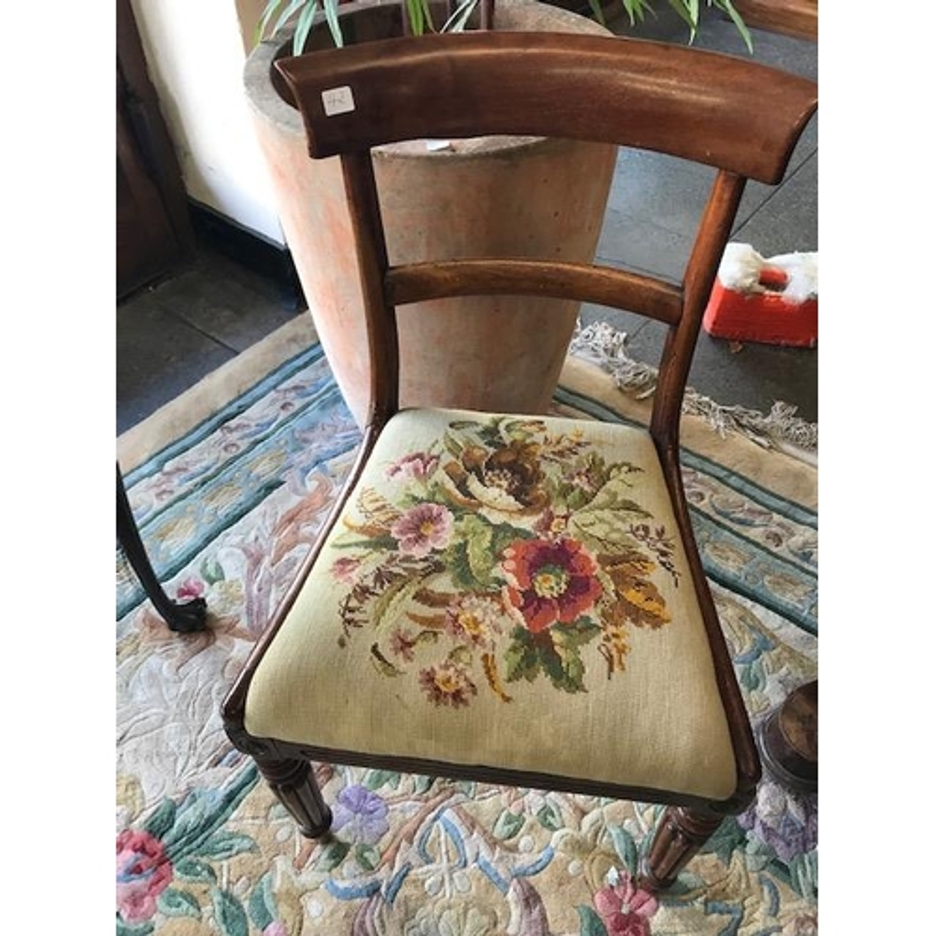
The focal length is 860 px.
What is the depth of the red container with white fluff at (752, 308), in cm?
160.6
